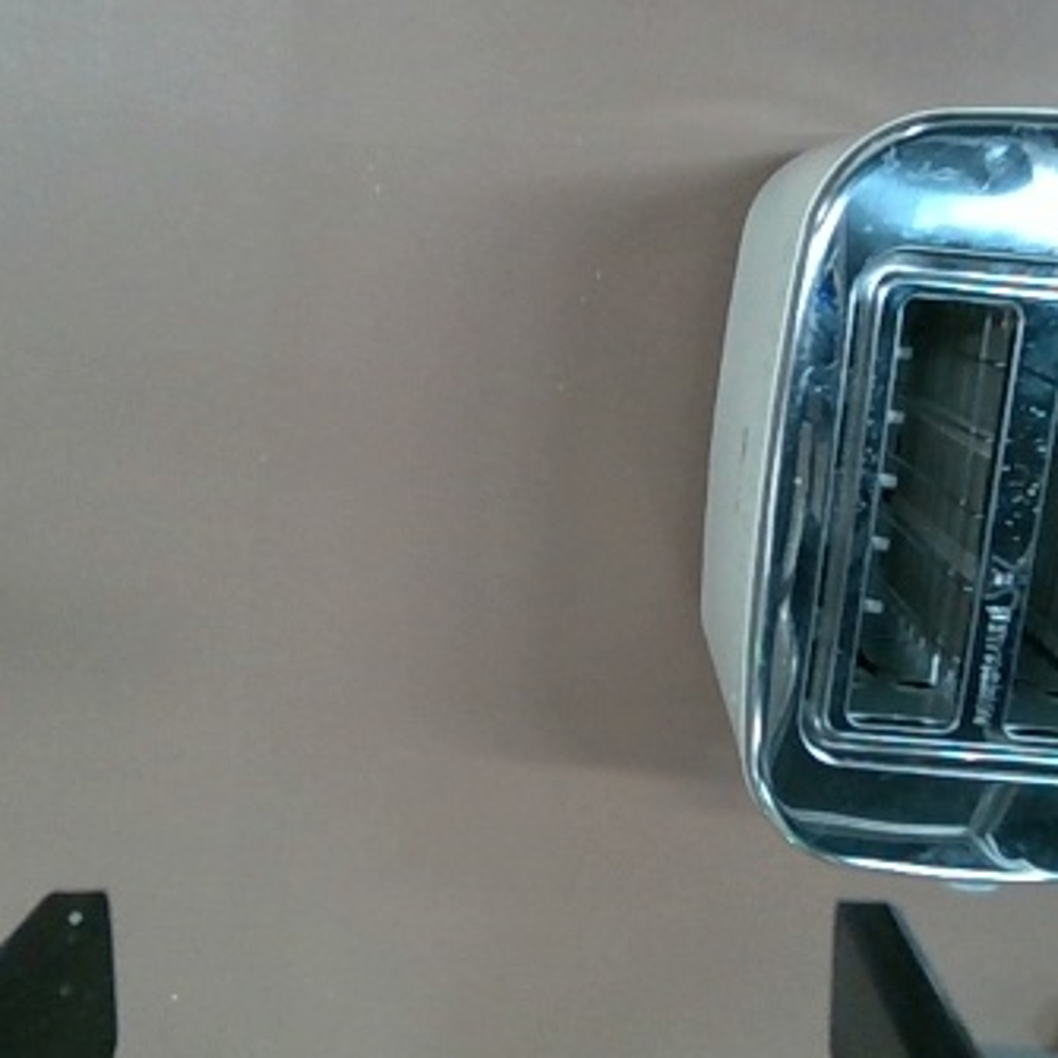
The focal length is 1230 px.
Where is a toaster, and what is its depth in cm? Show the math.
Position in the image: (996, 538)
Endpoints: (927, 871), (1035, 112)
Apparent size = √((1035 − 927)² + (871 − 112)²) = 767 px
True size ≈ 24.5 cm
Depth = focal length × true size ÷ apparent size = 1230 × 24.5 ÷ 767 = 39.3 cm
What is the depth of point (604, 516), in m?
0.570
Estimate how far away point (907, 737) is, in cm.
39.7
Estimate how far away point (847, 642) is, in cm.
39.3
